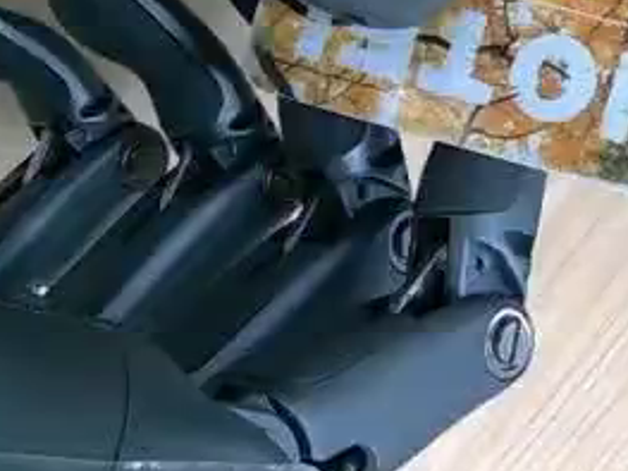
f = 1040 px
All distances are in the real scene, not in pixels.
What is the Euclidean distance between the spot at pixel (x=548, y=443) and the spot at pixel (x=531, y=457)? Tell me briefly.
It's about 0.005 m.
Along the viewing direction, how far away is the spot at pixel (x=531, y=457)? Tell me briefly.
0.231 m from the camera.
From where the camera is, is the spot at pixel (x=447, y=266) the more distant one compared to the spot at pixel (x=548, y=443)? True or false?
False.
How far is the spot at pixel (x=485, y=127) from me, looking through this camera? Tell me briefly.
It's about 0.121 m away.
